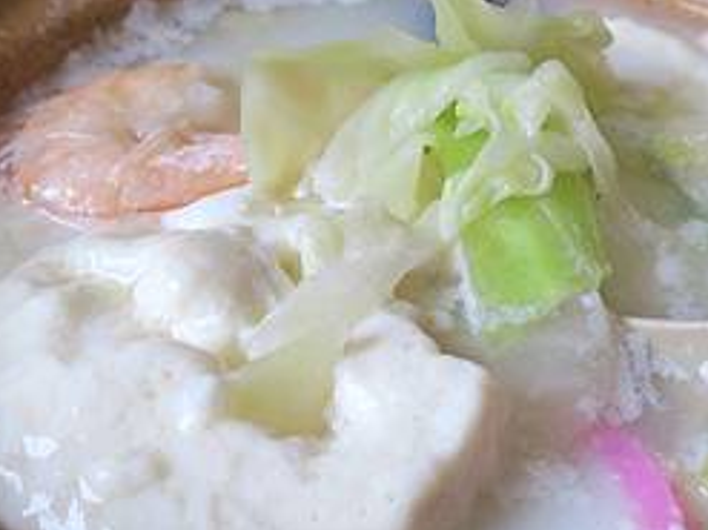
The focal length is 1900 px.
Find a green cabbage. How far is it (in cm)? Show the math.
Location: (431, 170)
Edges: (230, 405), (586, 15)
Size in pixels = sqrt((586 - 230)^2 + (405 - 15)^2) = 528 px
True size ≈ 7.0 cm
Distance from the camera = focal length * true size / size in pixels = 1900 * 7.0 / 528 = 25.2 cm
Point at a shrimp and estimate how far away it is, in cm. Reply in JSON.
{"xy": [124, 144], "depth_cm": 26.0}
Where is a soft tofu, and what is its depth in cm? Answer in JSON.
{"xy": [202, 471], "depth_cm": 21.1}
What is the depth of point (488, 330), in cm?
23.6
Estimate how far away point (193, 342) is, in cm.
22.4
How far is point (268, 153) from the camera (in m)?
0.25
